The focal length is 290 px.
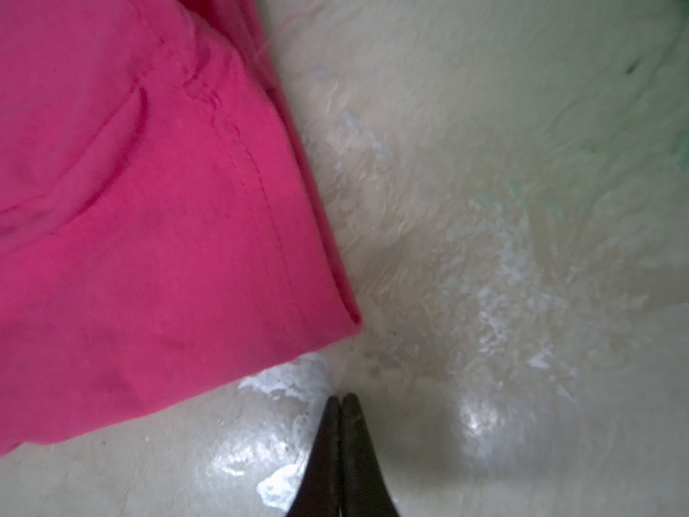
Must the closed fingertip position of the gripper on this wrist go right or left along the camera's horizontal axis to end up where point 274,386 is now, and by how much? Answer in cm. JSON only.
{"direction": "left", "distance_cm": 2.2}

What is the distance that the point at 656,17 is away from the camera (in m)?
0.083

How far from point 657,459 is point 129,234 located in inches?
7.07

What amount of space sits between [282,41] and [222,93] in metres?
0.026

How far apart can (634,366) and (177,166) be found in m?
0.154

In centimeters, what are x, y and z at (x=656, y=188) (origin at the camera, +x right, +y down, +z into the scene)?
(9.1, -1.9, 8.5)

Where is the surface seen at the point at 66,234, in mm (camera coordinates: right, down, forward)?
(-96, -8, 99)

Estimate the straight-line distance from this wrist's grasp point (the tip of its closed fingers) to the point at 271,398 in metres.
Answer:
0.025

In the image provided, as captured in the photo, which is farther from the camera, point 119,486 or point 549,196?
point 119,486

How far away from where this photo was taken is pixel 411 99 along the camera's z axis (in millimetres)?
91

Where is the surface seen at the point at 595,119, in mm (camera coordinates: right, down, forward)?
(74, -38, 86)

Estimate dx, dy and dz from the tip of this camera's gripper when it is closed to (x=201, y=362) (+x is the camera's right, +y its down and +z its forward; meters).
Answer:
(-0.048, -0.015, 0.007)

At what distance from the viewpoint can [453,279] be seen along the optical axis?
0.305ft

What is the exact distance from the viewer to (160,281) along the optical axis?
0.099m

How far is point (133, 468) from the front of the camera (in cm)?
10.9

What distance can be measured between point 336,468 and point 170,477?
81 millimetres

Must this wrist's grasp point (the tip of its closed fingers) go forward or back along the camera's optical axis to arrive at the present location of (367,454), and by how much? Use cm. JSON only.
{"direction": "back", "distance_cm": 2.4}

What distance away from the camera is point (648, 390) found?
0.088m

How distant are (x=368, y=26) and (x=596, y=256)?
0.096 meters

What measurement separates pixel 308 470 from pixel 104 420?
0.089 meters

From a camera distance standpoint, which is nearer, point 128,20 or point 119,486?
point 128,20

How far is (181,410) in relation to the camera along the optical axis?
0.106 meters

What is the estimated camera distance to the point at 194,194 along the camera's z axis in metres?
0.095

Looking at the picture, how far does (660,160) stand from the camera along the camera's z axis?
0.278 feet
